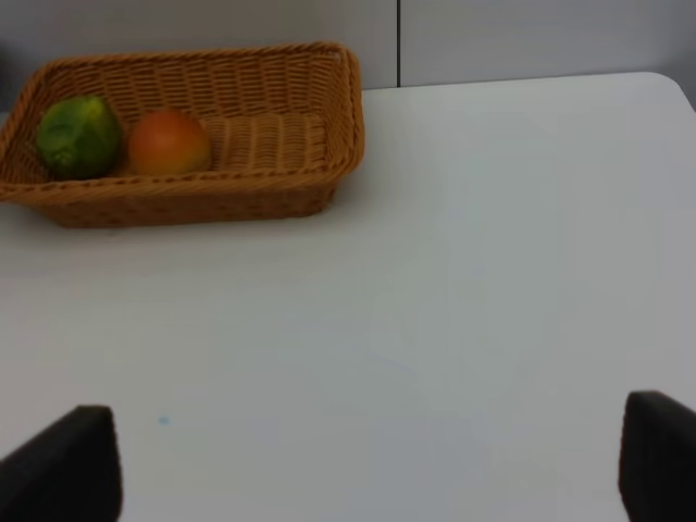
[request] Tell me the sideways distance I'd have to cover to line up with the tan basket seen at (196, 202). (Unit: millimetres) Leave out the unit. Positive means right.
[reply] -120
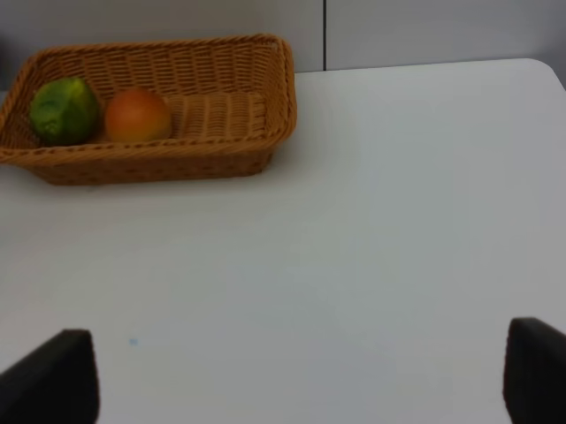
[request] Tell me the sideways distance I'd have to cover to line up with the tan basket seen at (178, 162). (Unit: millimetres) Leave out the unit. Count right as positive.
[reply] -102
